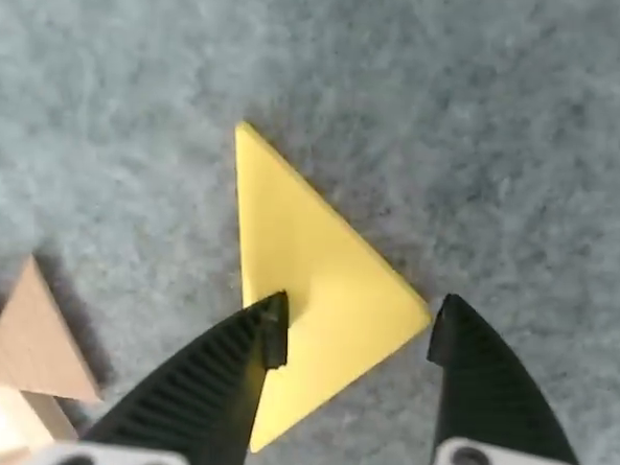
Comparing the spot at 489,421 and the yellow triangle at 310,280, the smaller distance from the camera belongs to the spot at 489,421.
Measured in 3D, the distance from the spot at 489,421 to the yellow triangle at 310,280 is 53 mm.
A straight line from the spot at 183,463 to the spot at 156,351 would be 65 mm long.
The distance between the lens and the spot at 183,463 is 72 mm.
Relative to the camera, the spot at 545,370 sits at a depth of 130 mm.
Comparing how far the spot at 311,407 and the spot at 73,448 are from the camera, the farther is the spot at 311,407.
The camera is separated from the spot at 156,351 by 133 mm.
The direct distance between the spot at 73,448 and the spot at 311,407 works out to 72 mm.
